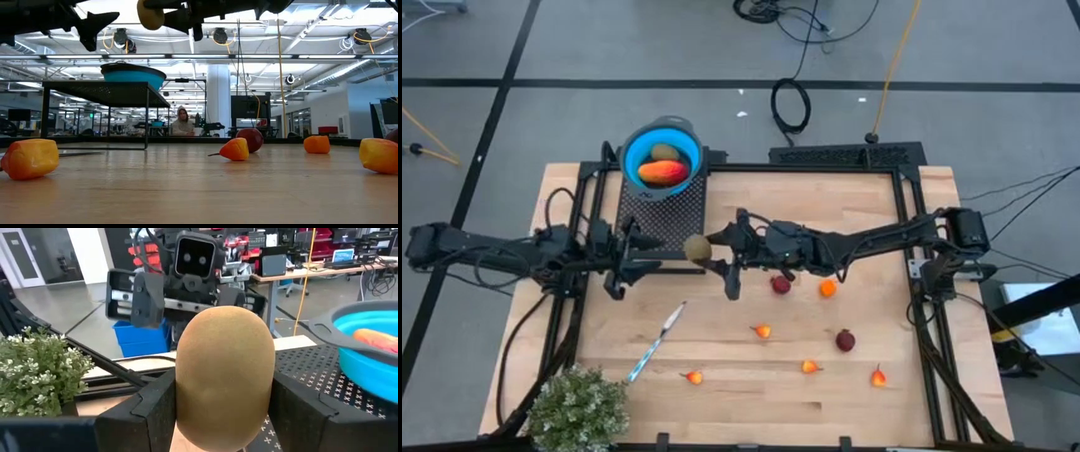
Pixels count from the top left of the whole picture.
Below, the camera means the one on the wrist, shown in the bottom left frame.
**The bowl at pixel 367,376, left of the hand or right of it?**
right

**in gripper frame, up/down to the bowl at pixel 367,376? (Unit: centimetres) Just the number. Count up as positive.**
-6.4

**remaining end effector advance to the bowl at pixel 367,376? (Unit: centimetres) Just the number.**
10.8

